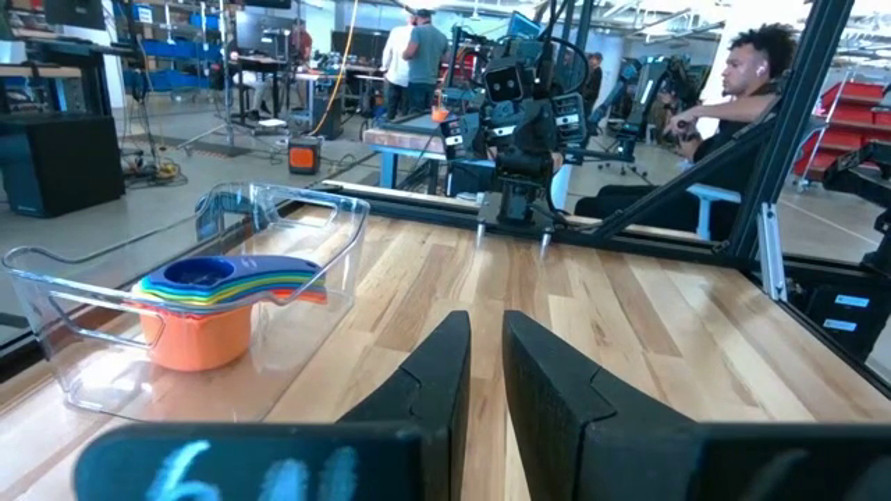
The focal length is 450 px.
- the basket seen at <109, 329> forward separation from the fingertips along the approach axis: 25.3 cm
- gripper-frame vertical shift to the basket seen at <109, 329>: Down 14.2 cm
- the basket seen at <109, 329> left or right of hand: Left
